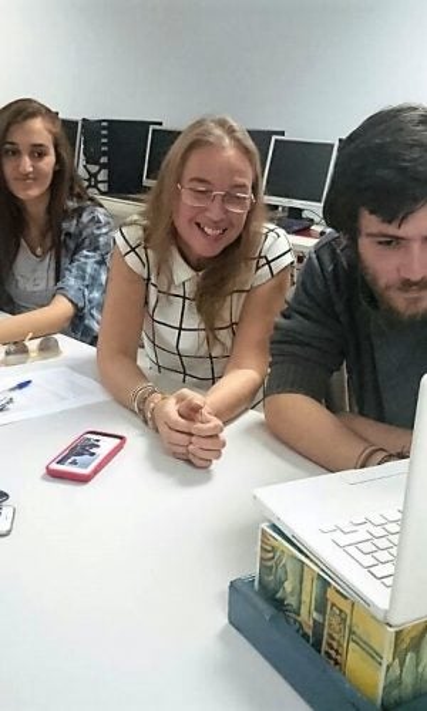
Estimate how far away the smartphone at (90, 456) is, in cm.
119.4
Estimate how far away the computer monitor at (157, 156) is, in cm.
393.4
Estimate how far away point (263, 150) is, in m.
3.721
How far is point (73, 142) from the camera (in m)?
3.982
